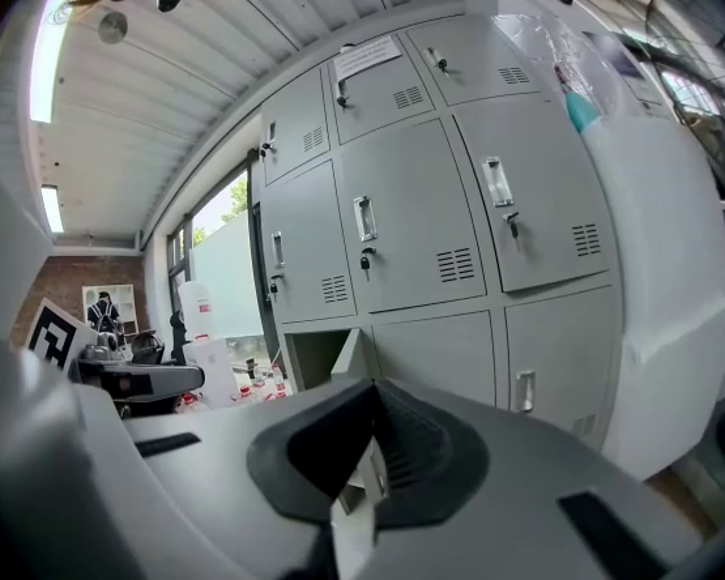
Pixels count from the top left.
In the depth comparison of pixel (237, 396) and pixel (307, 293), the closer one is pixel (307, 293).
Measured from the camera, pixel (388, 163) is 40.7 cm away.
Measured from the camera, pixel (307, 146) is 49.6 cm away.
